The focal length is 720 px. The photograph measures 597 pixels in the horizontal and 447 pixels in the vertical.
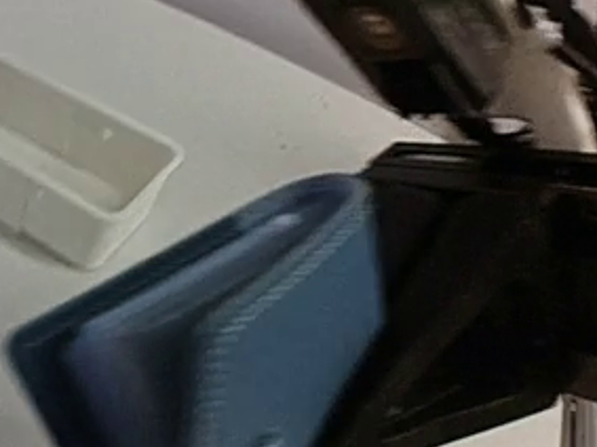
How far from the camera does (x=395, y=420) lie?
0.17m

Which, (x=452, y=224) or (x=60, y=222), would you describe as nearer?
(x=452, y=224)

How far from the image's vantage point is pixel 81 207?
417 millimetres

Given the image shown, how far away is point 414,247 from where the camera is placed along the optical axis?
18.9 cm

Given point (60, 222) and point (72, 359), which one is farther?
point (60, 222)

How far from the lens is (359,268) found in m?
0.15

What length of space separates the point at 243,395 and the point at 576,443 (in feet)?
1.53

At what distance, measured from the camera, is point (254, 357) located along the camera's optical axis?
13.2cm

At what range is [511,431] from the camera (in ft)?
1.65

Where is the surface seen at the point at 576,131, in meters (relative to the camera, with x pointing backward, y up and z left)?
(-0.197, 0.026, -0.081)

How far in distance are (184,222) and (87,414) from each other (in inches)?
15.71

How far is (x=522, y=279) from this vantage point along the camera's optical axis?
18.2 cm

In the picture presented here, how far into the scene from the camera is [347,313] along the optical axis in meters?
0.15

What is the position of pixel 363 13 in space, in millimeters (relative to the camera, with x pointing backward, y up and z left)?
(-163, 48, -16)

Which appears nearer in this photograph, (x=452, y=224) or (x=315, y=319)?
(x=315, y=319)

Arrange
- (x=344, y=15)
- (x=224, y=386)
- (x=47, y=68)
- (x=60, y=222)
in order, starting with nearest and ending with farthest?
(x=224, y=386)
(x=344, y=15)
(x=60, y=222)
(x=47, y=68)

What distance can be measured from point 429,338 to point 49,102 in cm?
40.5

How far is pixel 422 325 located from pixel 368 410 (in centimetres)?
2.4

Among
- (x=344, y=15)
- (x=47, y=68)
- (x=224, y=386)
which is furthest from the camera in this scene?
(x=47, y=68)

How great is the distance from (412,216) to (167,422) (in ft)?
0.31

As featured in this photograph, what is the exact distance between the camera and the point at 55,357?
0.437 ft

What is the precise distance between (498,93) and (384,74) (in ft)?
0.10

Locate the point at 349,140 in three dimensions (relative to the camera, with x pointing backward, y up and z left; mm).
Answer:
(-692, 80, -49)
